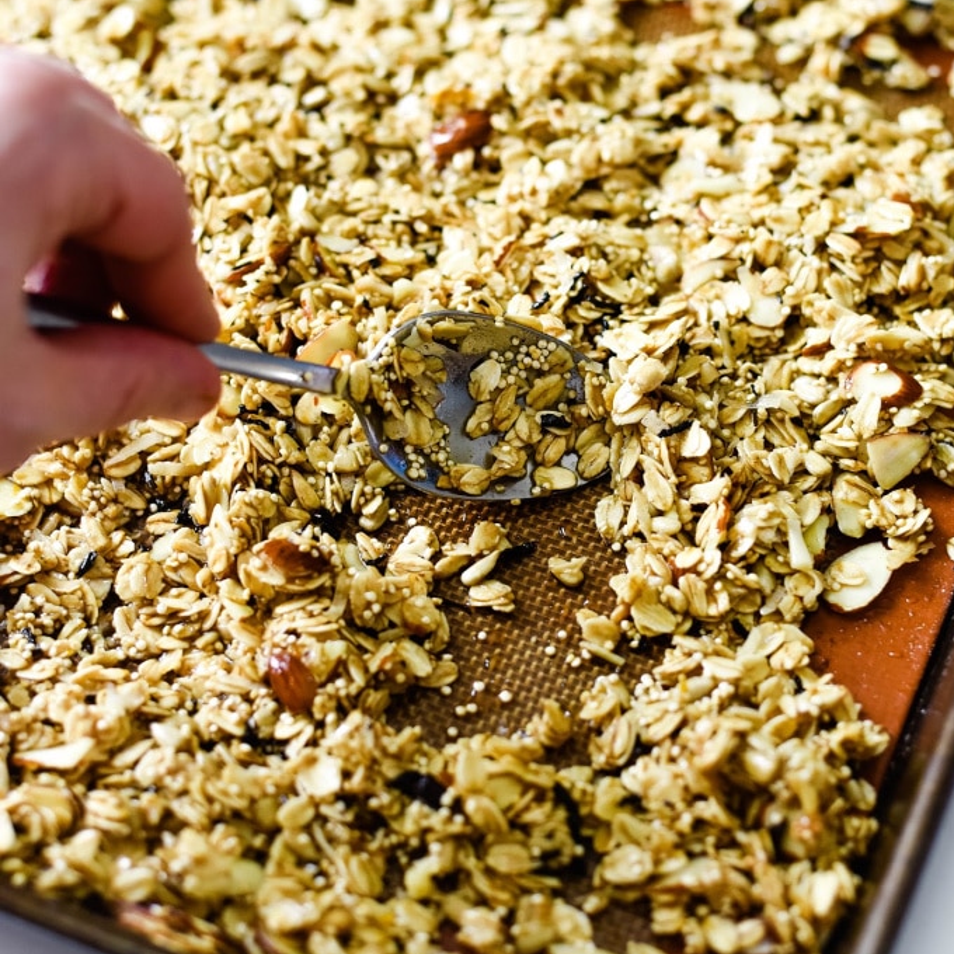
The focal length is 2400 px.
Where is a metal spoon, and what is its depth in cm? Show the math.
Pixel: (428, 400)
Endpoints: (25, 309), (577, 428)
Size in the image = √((577 − 25)² + (428 − 309)²) = 565 px
True size ≈ 15.5 cm
Distance = focal length × true size ÷ size in the image = 2400 × 15.5 ÷ 565 = 65.8 cm
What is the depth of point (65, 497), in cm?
65.1
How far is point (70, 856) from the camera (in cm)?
58.8
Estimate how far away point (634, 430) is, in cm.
66.0
